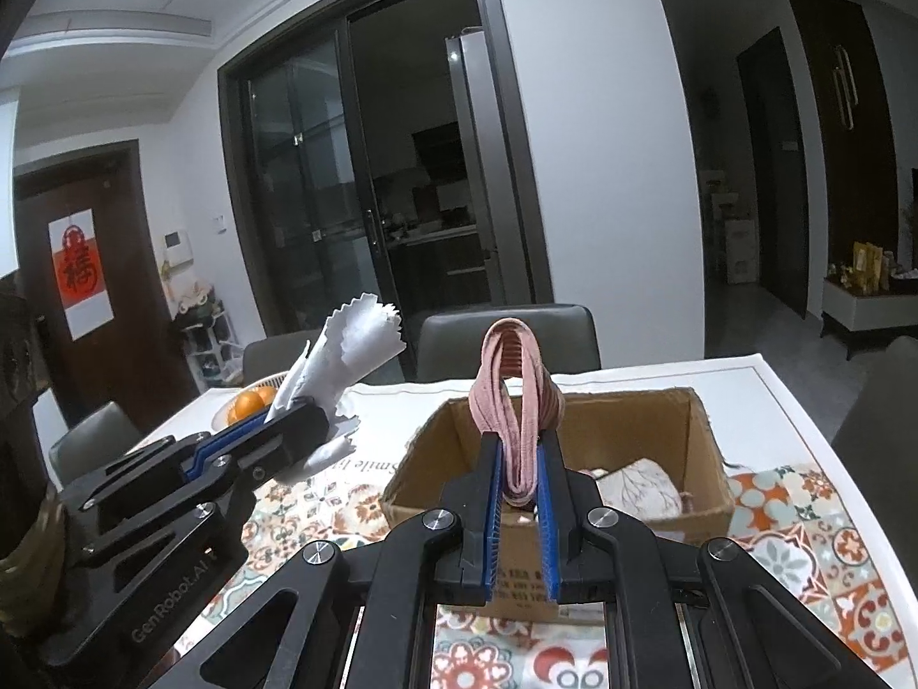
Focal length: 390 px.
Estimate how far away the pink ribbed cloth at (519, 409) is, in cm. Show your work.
True span ≈ 2.9 cm
Endpoints: (477, 426), (561, 393)
Span in the image = √((561 - 477)² + (426 - 393)²) = 90 px
Depth = focal length × true span / span in the image = 390 × 2.9 / 90 = 12.6 cm
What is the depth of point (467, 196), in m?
3.577
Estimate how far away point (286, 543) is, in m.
0.387
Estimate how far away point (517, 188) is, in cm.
137.7
